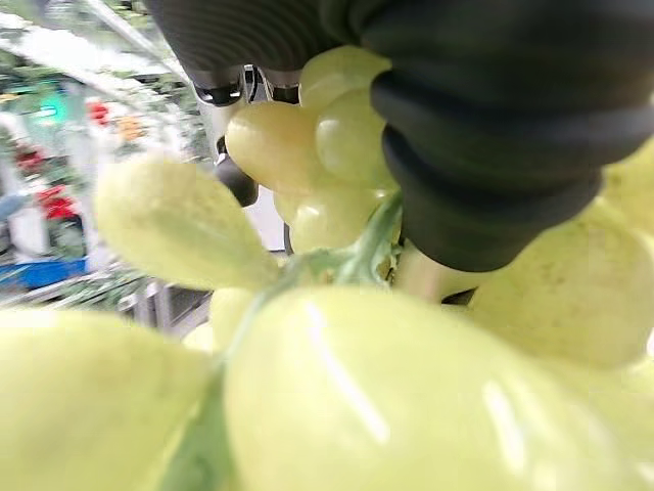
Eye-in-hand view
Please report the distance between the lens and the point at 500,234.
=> 6.3cm
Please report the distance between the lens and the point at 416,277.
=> 8.0cm
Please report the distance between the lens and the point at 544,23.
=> 4.1cm
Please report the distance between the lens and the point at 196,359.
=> 5.8cm
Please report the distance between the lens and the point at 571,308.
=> 7.6cm
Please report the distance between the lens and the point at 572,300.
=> 7.6cm
